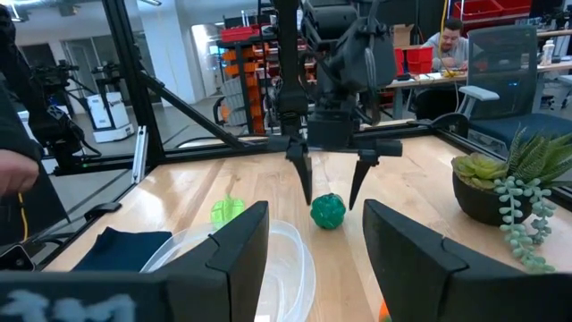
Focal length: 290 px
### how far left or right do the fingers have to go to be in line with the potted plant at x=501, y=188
From here, 0.241m right.

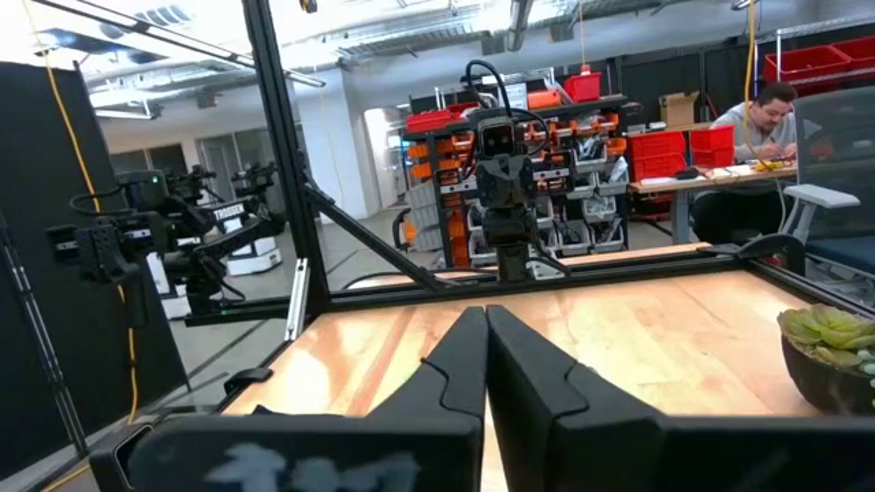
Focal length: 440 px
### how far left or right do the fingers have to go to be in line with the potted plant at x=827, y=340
From here, 0.291m right.

